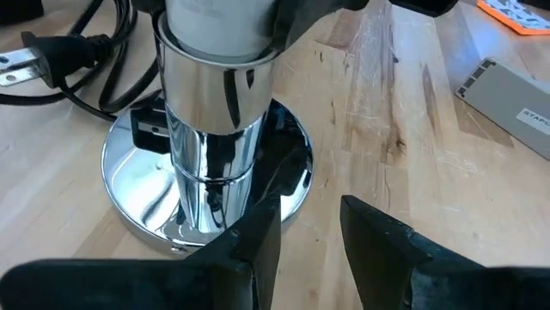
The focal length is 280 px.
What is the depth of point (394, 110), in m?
0.204
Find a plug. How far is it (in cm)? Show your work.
Pixel: (54, 56)
Opposite edges: (55, 87), (57, 36)
Apparent span = sqrt((57 - 55)^2 + (87 - 36)^2) = 51 px
Real span: about 2.3 cm
Depth = focal length * real span / apparent span = 280 * 2.3 / 51 = 12.6 cm
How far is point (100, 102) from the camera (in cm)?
15.5
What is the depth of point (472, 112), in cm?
22.2
